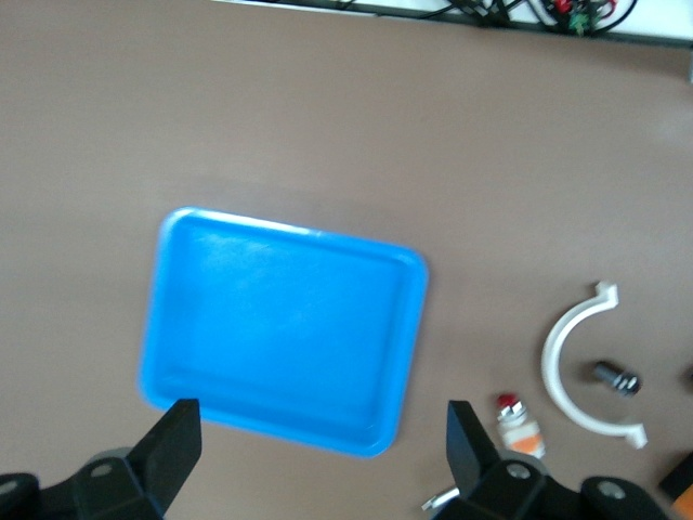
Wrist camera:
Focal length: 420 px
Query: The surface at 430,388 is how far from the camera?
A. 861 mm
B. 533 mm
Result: B.
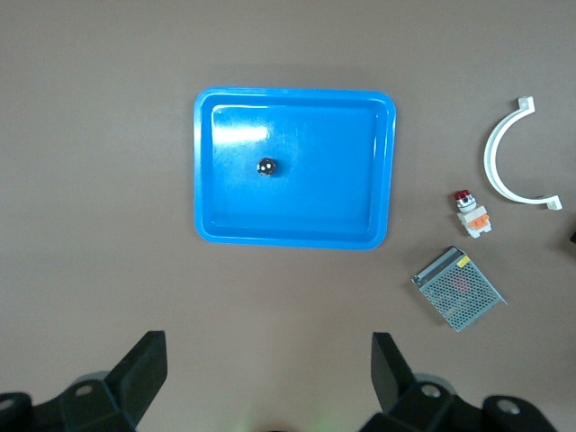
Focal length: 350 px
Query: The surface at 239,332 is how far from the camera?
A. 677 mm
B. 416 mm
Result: A.
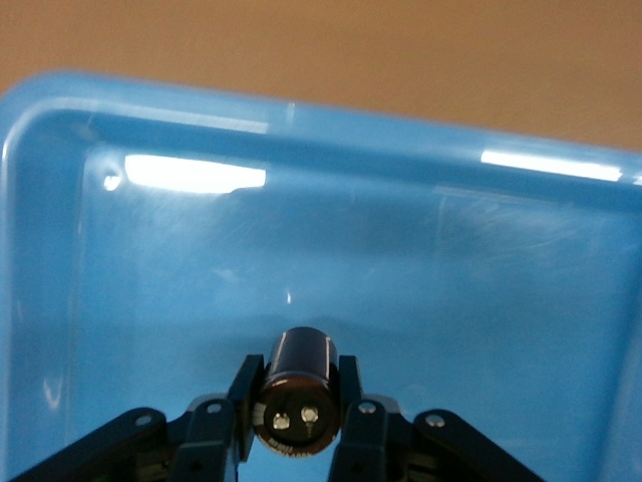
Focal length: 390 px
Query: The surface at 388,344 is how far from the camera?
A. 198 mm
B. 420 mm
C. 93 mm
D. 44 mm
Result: A.
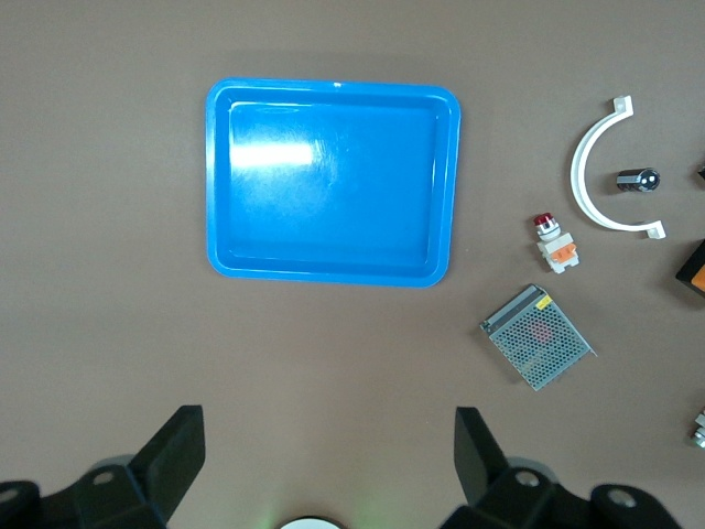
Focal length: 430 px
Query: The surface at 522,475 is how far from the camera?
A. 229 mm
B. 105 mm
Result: B.
